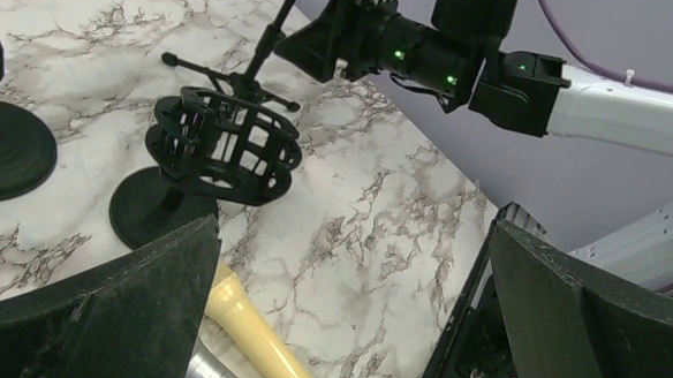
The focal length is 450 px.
After a pan to centre the grey microphone at <209, 376> that goes twice as far as needed, on which side of centre does the grey microphone at <209, 376> end up, left or right?

right

If someone blew on the grey microphone at <209, 376> from the side facing the middle of the photo, which way would it drift in the image, right or left?

left

If you swept your eyes down from the top edge of the picture, which of the grey microphone at <209, 376> or the cream microphone at <228, 307> would you come to first?

the cream microphone

